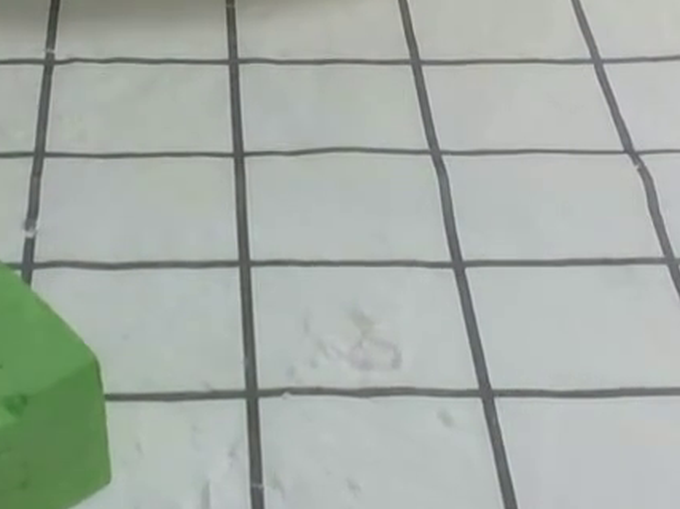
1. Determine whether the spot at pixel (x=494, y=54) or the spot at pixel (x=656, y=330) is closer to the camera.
spot at pixel (x=656, y=330)
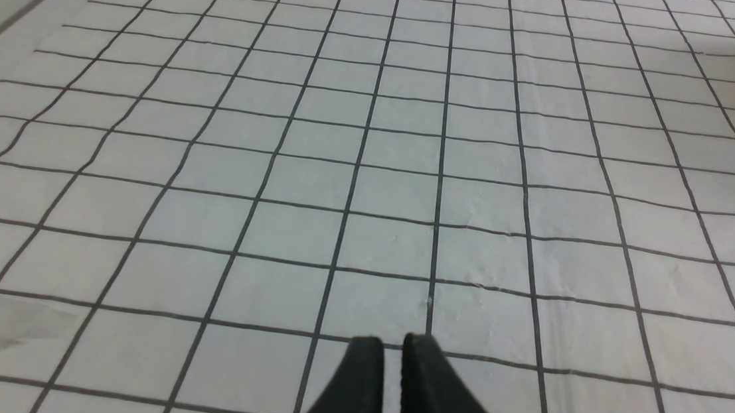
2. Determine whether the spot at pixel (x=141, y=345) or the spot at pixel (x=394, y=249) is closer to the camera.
spot at pixel (x=141, y=345)
